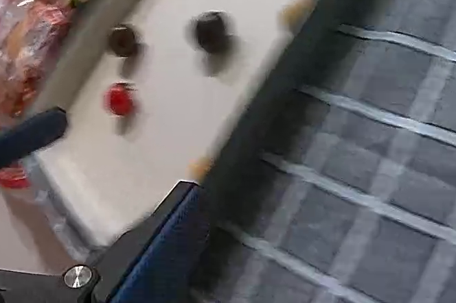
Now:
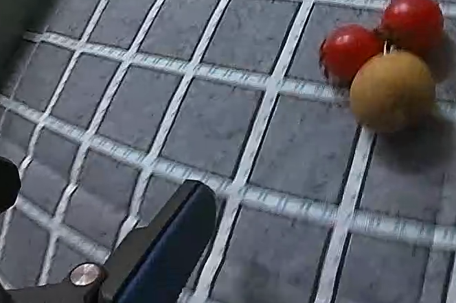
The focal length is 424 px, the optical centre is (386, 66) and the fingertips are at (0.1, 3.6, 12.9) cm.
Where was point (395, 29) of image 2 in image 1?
out of view
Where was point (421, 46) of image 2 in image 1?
out of view
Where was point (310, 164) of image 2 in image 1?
out of view
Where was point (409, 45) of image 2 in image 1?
out of view
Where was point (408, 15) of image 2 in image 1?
out of view
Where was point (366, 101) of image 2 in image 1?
out of view
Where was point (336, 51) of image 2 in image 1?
out of view
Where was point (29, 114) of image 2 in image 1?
[383, 117]
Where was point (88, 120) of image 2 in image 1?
out of view
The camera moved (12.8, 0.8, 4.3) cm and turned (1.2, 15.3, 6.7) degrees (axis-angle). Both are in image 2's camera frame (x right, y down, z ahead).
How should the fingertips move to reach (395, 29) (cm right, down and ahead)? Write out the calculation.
In image 1: out of view, so can't triangulate
Depth ≈ 14.4 cm
Right of the camera = (x - centre x) * depth / focal length = (395 - 386) * 14.4 / 424 = 0.3 cm
Down from the camera = (y - centre y) * depth / focal length = (29 - 66) * 14.4 / 424 = -1.3 cm
Offset = (right, down, depth) - fingertips = (0.3, -1.3, 14.4) - (0.1, 3.6, 12.9) = (0.2, -4.9, 1.5) cm
Between the fingers? no
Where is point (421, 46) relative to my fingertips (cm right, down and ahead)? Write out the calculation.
In image 1: out of view, so can't triangulate
Depth ≈ 14.5 cm
Right of the camera = (x - centre x) * depth / focal length = (421 - 386) * 14.5 / 424 = 1.2 cm
Down from the camera = (y - centre y) * depth / focal length = (46 - 66) * 14.5 / 424 = -0.7 cm
Offset = (right, down, depth) - fingertips = (1.2, -0.7, 14.5) - (0.1, 3.6, 12.9) = (1.1, -4.3, 1.6) cm
Between the fingers? no
